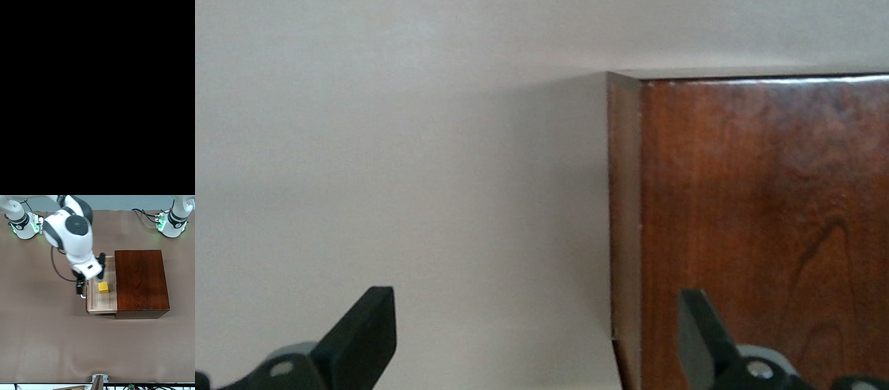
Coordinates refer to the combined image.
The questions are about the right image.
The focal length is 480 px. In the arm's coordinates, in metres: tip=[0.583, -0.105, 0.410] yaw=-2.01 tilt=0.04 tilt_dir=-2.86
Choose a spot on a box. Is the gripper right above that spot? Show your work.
Box: pixel (785, 226)
Spot straight below the gripper: (549, 143)
Gap right in the image ≈ 0.189 m
Gap up in the image ≈ -0.042 m
Image right, in the arm's axes = (cos(yaw), sin(yaw)) = (cos(-2.01), sin(-2.01)) = (-0.425, -0.905)
Image up, in the arm's axes = (-sin(yaw), cos(yaw)) = (0.905, -0.425)
Move = gap right * image right + gap up * image up = 0.189 * (-0.425, -0.905) + (-0.042) * (0.905, -0.425) = (-0.118, -0.153) m
New position = tip + move = (0.583, -0.105) + (-0.118, -0.153) = (0.465, -0.258) m
Length of the move = sqrt((-0.118)^2 + (-0.153)^2) = 0.193 m
Lined up (within 0.02 m)? 0.193 >= 0.02, so no
